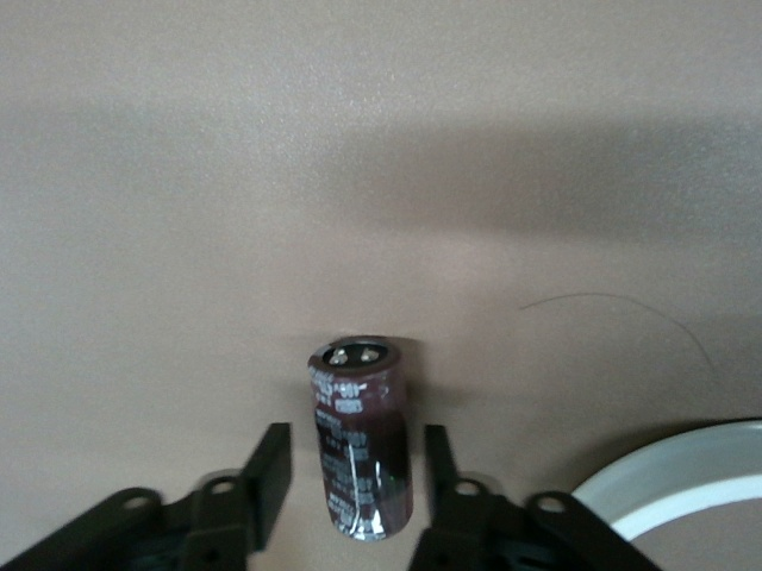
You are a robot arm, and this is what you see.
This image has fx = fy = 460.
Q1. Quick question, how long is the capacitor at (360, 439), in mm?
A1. My estimate is 66 millimetres.

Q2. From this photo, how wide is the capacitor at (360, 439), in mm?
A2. 29 millimetres wide.

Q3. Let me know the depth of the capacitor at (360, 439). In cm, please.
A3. Roughly 14.0 centimetres.

